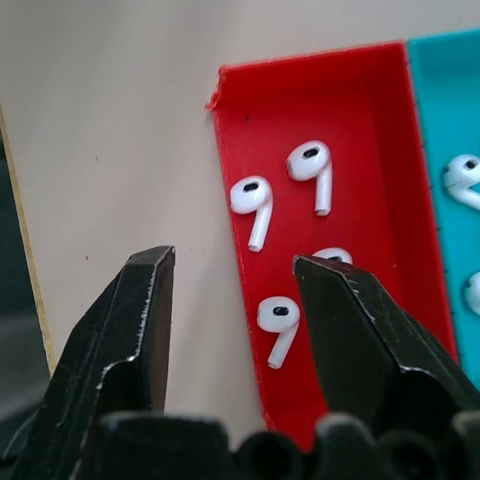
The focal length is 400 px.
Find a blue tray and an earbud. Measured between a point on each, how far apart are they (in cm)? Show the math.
Blue tray: pixel (473, 85), depth ≈ 16.7 cm
Earbud: pixel (279, 314), depth ≈ 16.4 cm
Offset across the image ≈ 12.8 cm
Depth offset = 16.7 − 16.4 = 0.3 cm
Total distance = √(offset across the image² + depth offset²) = √(12.8² + 0.3²) = 12.8 cm
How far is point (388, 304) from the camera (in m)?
0.072
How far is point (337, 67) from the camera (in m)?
0.152
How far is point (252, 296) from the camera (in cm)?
16.7
